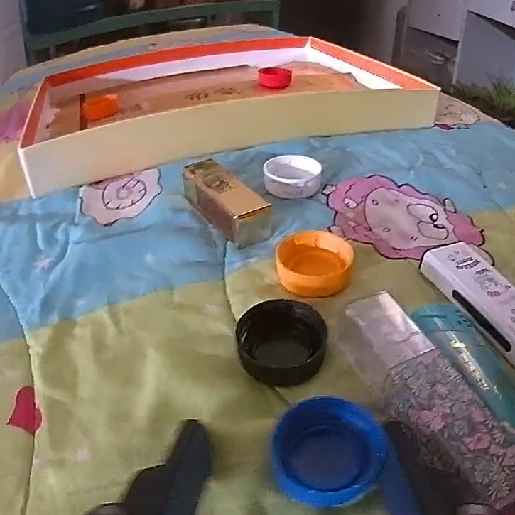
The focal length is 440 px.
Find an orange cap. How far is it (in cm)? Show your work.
Pixel: (314, 262)
Edges: (275, 263), (351, 263)
Apparent span = 351 - 275 = 76 px
Actual span ~ 3.0 cm
Distance from the camera = focal length * actual span / apparent span = 440 * 3.0 / 76 = 17.4 cm
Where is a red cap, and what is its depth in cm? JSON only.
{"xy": [275, 79], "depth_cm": 34.3}
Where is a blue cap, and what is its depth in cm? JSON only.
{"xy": [330, 447], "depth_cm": 11.9}
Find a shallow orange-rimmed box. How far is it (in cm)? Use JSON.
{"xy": [397, 98], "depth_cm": 28.6}
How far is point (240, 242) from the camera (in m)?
0.190
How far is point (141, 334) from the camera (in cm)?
15.3
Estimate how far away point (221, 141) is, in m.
0.254
